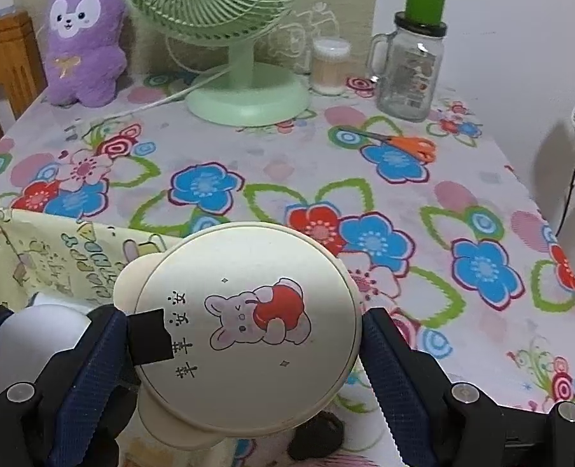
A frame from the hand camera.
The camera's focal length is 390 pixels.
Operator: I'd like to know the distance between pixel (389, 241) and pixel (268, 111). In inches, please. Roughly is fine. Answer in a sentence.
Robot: As the crow flies, pixel (389, 241) to pixel (268, 111) is 9 inches.
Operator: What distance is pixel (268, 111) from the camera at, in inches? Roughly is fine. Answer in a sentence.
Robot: The camera is separated from pixel (268, 111) by 19 inches.
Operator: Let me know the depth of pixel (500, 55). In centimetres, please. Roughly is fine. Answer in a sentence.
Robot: Seen from the camera, pixel (500, 55) lies at a depth of 58 centimetres.
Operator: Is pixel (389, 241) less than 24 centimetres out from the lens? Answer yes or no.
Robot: No.
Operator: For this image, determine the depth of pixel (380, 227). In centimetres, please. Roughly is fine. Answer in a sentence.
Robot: From the lens, pixel (380, 227) is about 36 centimetres away.
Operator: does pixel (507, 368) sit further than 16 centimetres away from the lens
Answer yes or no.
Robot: Yes.
